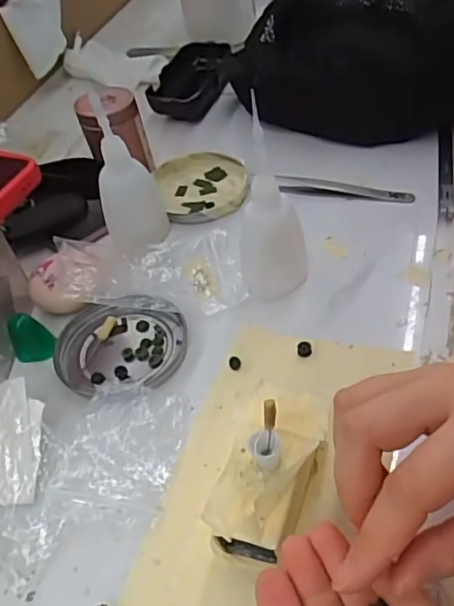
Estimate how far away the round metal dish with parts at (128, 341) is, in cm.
34.0
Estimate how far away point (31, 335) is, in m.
0.330
